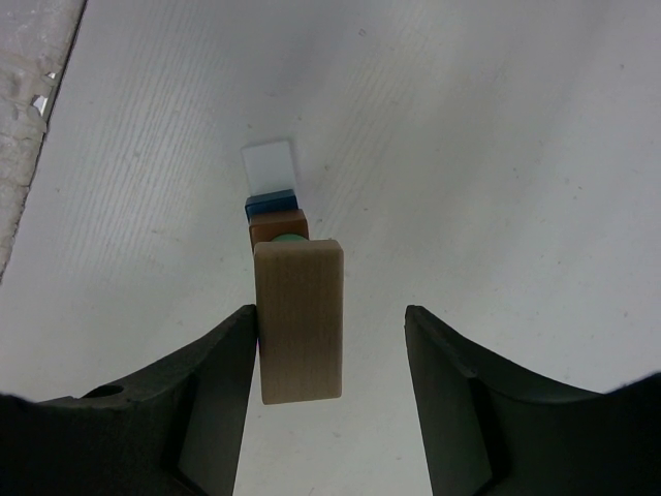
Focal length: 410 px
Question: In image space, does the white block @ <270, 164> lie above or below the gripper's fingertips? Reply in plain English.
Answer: The white block @ <270, 164> appears above the gripper's fingertips in the image.

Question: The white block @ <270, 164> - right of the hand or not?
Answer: No

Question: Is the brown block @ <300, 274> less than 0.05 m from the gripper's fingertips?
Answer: Yes

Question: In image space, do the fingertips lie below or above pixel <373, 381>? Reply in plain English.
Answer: The fingertips appear above pixel <373, 381> in the picture.

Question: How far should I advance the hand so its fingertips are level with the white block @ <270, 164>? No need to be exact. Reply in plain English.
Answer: The axial distance from the jaws to the white block @ <270, 164> is 0.13 m.

